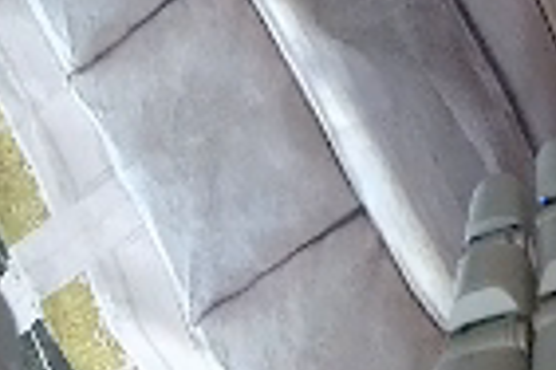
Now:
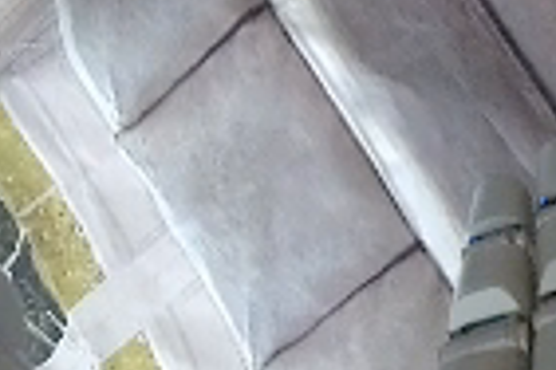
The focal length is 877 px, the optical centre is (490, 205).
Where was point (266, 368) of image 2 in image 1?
[204, 318]
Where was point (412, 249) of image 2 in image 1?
[354, 213]
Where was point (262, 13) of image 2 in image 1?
out of view
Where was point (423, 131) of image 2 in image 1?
[374, 99]
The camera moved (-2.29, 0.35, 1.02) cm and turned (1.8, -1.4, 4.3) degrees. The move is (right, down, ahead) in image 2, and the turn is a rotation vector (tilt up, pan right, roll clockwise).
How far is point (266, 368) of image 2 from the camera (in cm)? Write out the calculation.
In image 1: (204, 318)
Lens distortion: small, but non-square pixels can throw off triangulation
Depth ≈ 59.4 cm
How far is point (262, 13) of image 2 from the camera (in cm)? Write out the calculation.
In image 1: out of view, so can't triangulate
Depth ≈ 59.5 cm
